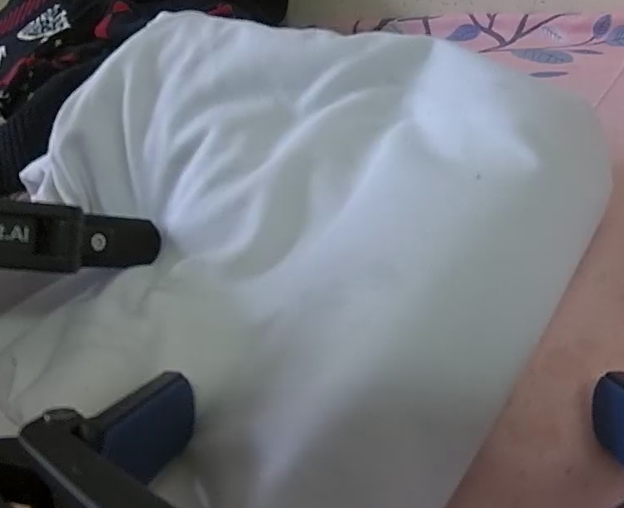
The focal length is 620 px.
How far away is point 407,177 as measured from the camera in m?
0.18

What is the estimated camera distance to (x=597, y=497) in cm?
11.8

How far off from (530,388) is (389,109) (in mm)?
101

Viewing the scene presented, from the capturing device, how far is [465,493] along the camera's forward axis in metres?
0.13

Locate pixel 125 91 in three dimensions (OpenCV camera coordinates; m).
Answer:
(-0.076, -0.063, 0.231)

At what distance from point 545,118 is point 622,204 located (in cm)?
6.2

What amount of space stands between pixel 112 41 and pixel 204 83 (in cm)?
22.9

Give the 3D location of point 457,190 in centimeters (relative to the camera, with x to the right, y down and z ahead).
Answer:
(4.1, -1.8, 16.8)

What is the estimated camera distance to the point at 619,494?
0.384ft

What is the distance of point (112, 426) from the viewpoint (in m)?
0.10

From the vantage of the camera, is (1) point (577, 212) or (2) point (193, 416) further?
(1) point (577, 212)

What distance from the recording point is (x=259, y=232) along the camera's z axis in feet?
0.59

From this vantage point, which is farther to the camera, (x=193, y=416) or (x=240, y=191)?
(x=240, y=191)

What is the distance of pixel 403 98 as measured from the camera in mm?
200

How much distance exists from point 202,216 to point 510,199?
0.10 metres

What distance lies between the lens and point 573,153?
0.574ft

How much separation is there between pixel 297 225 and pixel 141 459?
9.4cm

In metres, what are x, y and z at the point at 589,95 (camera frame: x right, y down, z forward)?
(0.153, -0.088, 0.309)

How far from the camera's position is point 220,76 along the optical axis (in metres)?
0.23

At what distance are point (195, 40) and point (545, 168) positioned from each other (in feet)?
0.49
